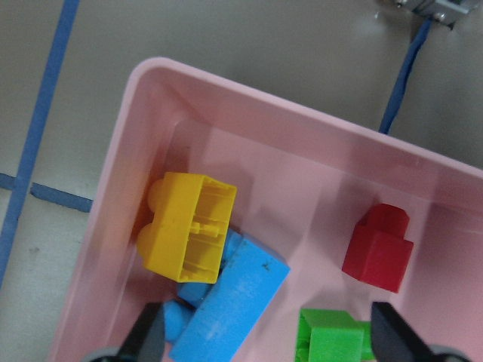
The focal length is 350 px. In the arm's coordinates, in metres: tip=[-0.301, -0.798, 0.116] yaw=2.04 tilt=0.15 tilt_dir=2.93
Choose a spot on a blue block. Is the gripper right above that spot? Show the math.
Blue block: at (250, 279)
Where the gripper would land: (252, 268)
Gap right in the image ≈ -0.001 m
Gap up in the image ≈ -0.007 m
Image right, in the arm's axes = (cos(yaw), sin(yaw)) = (cos(2.04), sin(2.04)) = (-0.452, 0.892)
Image up, in the arm's axes = (-sin(yaw), cos(yaw)) = (-0.892, -0.452)
Move = gap right * image right + gap up * image up = -0.001 * (-0.452, 0.892) + (-0.007) * (-0.892, -0.452) = (0.007, 0.002) m
Target = tip + move = (-0.301, -0.798) + (0.007, 0.002) = (-0.294, -0.796) m
Length of the move = sqrt(0.007^2 + 0.002^2) = 0.007 m
Lined up (within 0.02 m)? 0.007 < 0.02, so yes
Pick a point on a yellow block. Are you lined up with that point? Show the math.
Yellow block: at (179, 246)
Where the gripper would land: (252, 268)
Gap right in the image ≈ -0.046 m
Gap up in the image ≈ 0.021 m
Image right, in the arm's axes = (cos(yaw), sin(yaw)) = (cos(2.04), sin(2.04)) = (-0.452, 0.892)
Image up, in the arm's axes = (-sin(yaw), cos(yaw)) = (-0.892, -0.452)
Move = gap right * image right + gap up * image up = -0.046 * (-0.452, 0.892) + 0.021 * (-0.892, -0.452) = (0.002, -0.051) m
Target = tip + move = (-0.301, -0.798) + (0.002, -0.051) = (-0.299, -0.849) m
Length of the move = sqrt(0.002^2 + (-0.051)^2) = 0.051 m
Lined up (within 0.02 m)? 0.051 >= 0.02, so no
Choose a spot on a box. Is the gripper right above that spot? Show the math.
Box: at (307, 170)
Where the gripper would land: (252, 268)
Gap right in the image ≈ 0.046 m
Gap up in the image ≈ 0.066 m
Image right, in the arm's axes = (cos(yaw), sin(yaw)) = (cos(2.04), sin(2.04)) = (-0.452, 0.892)
Image up, in the arm's axes = (-sin(yaw), cos(yaw)) = (-0.892, -0.452)
Move = gap right * image right + gap up * image up = 0.046 * (-0.452, 0.892) + 0.066 * (-0.892, -0.452) = (-0.080, 0.011) m
Target = tip + move = (-0.301, -0.798) + (-0.080, 0.011) = (-0.381, -0.787) m
Length of the move = sqrt((-0.080)^2 + 0.011^2) = 0.081 m
Lined up (within 0.02 m)? 0.081 >= 0.02, so no
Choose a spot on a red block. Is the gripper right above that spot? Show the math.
Red block: at (378, 254)
Where the gripper would land: (252, 268)
Gap right in the image ≈ 0.089 m
Gap up in the image ≈ 0.005 m
Image right, in the arm's axes = (cos(yaw), sin(yaw)) = (cos(2.04), sin(2.04)) = (-0.452, 0.892)
Image up, in the arm's axes = (-sin(yaw), cos(yaw)) = (-0.892, -0.452)
Move = gap right * image right + gap up * image up = 0.089 * (-0.452, 0.892) + 0.005 * (-0.892, -0.452) = (-0.045, 0.077) m
Target = tip + move = (-0.301, -0.798) + (-0.045, 0.077) = (-0.346, -0.721) m
Length of the move = sqrt((-0.045)^2 + 0.077^2) = 0.089 m
Lined up (within 0.02 m)? 0.089 >= 0.02, so no
